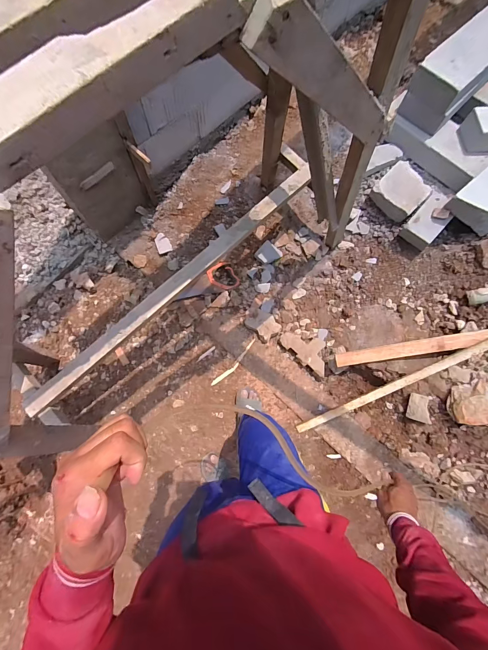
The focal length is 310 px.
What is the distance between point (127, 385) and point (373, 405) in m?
1.15

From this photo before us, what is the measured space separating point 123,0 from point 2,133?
0.22m

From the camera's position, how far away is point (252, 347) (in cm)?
148.4

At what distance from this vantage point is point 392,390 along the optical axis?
1.32 metres

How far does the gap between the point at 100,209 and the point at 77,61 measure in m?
1.26

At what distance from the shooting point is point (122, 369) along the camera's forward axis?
1.44 m

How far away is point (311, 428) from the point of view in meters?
1.38

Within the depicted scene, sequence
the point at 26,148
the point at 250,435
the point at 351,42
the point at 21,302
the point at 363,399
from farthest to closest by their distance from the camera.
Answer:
the point at 351,42, the point at 21,302, the point at 363,399, the point at 250,435, the point at 26,148

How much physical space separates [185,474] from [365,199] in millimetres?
1499

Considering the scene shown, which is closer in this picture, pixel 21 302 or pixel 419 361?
pixel 419 361

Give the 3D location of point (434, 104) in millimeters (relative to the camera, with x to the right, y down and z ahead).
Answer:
(793, -921, 1275)

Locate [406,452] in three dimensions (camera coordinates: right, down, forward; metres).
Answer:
(0.737, 0.577, 1.384)

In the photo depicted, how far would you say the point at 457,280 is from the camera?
134.7 centimetres

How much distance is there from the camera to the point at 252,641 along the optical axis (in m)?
0.22

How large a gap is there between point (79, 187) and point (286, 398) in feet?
4.12

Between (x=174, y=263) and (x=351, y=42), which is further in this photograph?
(x=351, y=42)

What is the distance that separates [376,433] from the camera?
1.41 meters

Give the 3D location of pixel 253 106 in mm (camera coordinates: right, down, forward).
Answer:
(54, -1191, 1663)

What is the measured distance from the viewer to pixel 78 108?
0.30m

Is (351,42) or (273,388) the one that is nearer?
(273,388)

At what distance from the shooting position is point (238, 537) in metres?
0.41

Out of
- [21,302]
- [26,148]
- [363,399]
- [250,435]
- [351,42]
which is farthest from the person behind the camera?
[351,42]

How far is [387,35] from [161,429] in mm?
1431
